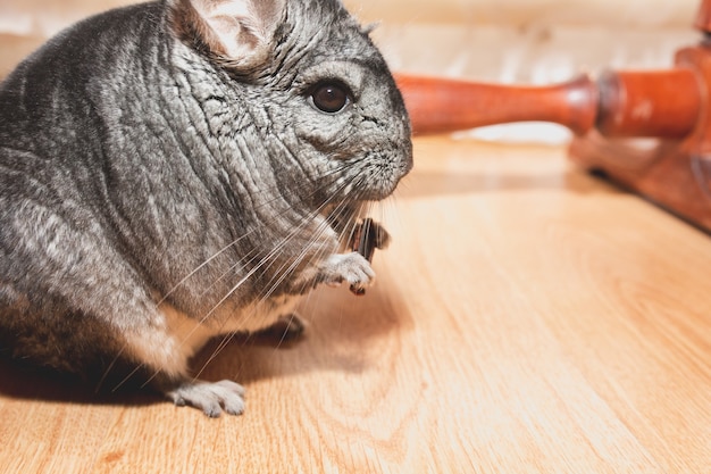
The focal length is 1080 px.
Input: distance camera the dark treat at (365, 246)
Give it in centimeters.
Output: 35.4 cm.
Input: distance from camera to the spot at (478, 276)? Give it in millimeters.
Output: 443 mm.
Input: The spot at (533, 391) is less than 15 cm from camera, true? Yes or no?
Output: No.
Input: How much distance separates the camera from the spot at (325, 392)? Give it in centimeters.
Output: 35.7 cm.
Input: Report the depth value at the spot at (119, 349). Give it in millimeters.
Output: 336 mm.
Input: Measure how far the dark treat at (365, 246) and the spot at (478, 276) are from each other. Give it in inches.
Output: 4.0 in.
